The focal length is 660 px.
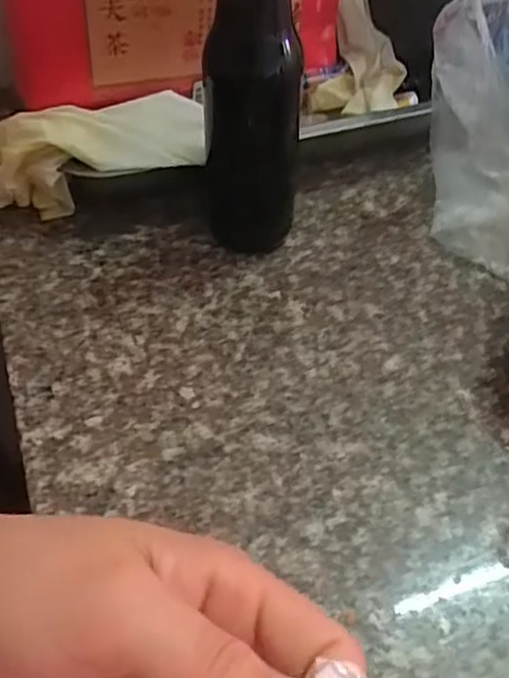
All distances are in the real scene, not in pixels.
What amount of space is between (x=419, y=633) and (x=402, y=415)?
11.6 centimetres

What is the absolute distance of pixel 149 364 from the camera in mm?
401

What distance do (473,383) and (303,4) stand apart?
310mm

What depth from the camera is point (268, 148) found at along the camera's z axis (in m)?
0.456

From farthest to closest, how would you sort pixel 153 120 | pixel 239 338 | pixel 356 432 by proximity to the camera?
1. pixel 153 120
2. pixel 239 338
3. pixel 356 432

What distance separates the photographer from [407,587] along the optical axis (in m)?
0.317

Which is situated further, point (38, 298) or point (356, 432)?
point (38, 298)

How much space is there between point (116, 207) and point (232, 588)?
0.379 metres

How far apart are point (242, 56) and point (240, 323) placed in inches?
6.38

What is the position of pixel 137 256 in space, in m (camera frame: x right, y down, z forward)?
(-0.083, -0.059, 0.467)

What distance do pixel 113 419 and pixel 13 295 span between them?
13.0 cm

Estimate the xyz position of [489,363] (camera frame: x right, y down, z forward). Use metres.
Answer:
(0.141, 0.015, 0.404)

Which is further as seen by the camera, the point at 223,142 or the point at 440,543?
the point at 223,142

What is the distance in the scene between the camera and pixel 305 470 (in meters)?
0.356

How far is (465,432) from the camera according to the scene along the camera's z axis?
1.226ft

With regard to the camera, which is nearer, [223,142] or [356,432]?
[356,432]

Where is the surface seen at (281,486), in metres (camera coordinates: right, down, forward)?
(0.014, 0.076, 0.350)

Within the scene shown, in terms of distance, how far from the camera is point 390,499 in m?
0.346

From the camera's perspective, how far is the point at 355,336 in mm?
419

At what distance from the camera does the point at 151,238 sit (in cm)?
48.1

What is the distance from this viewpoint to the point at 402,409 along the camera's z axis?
15.05 inches

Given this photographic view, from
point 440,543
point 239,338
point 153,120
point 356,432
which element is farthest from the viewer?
point 153,120

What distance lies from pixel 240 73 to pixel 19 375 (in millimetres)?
226
